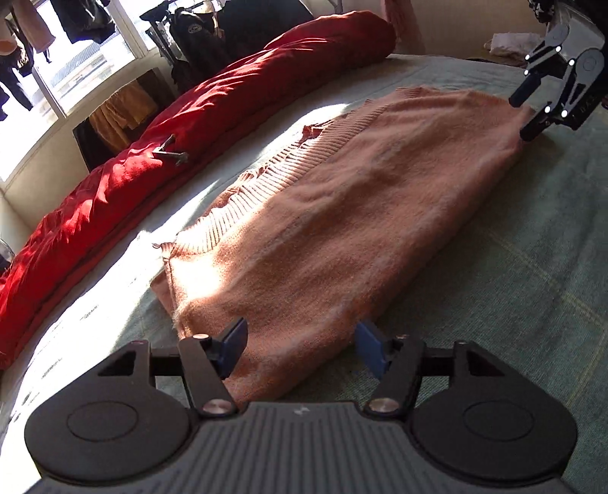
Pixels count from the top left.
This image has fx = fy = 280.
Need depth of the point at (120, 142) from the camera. ~1260mm
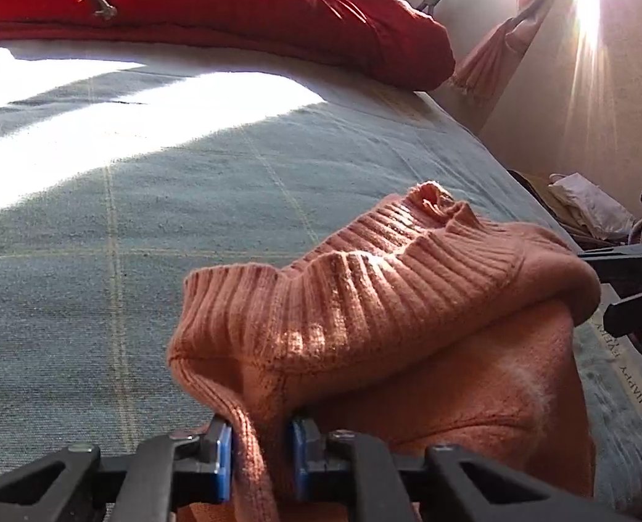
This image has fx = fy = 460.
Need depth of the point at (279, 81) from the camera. ~667mm
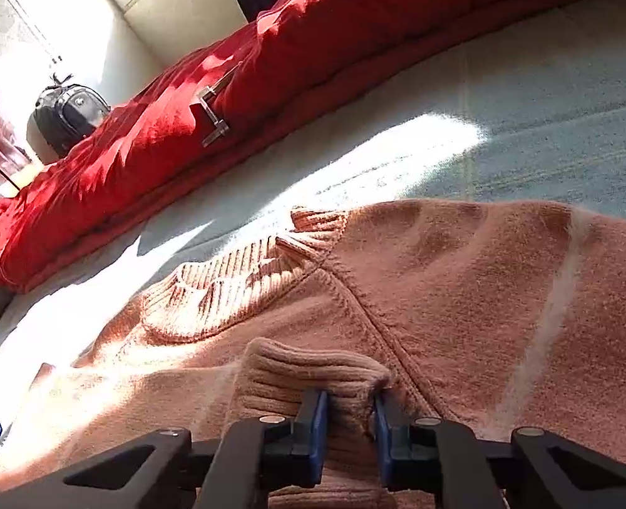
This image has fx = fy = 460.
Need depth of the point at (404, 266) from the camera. ~219mm
